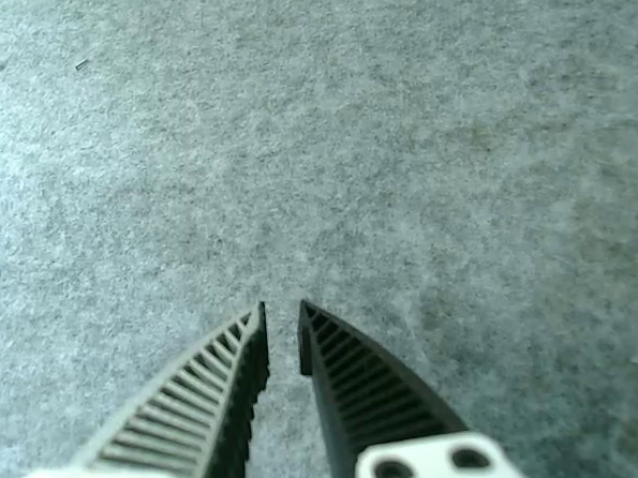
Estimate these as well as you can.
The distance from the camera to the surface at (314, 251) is 18 cm.
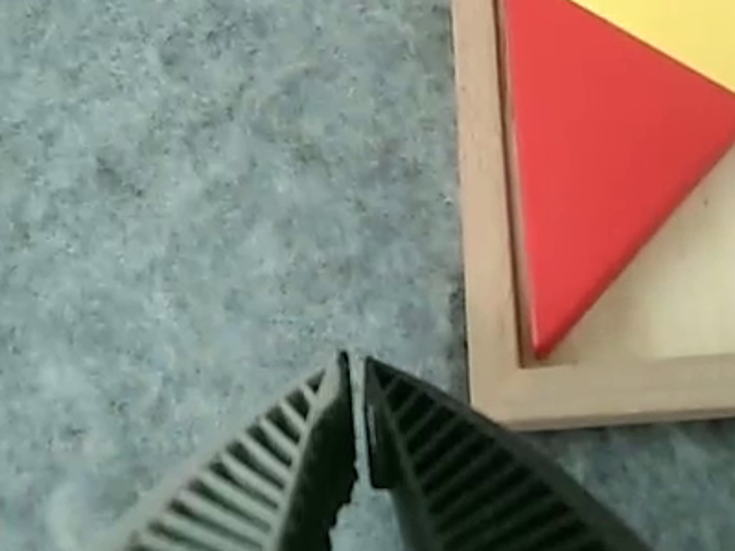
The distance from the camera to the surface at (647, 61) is 16 cm.
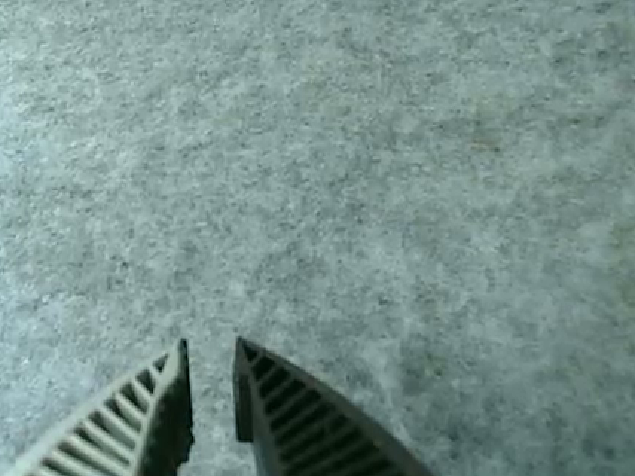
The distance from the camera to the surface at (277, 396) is 11 cm.
